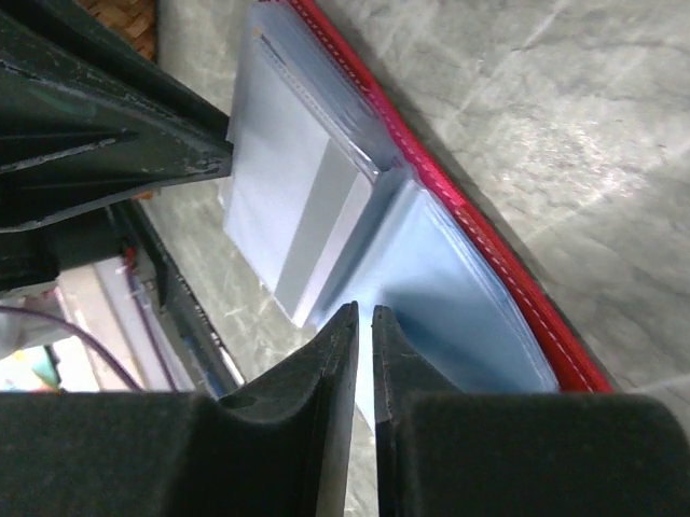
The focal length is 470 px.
In this image, the depth of pixel <137, 352> is roughly 74.8cm.
Of pixel <81, 491> and pixel <571, 60>, the camera is farther from pixel <571, 60>.
From the lens, pixel <470, 235> is about 11.2cm away.
Seen from the camera, pixel <67, 163> lies at a depth of 15.6cm.
Pixel <519, 124> has a depth from the camera of 9.8cm.
The camera is separated from pixel <137, 305> by 54.3cm.
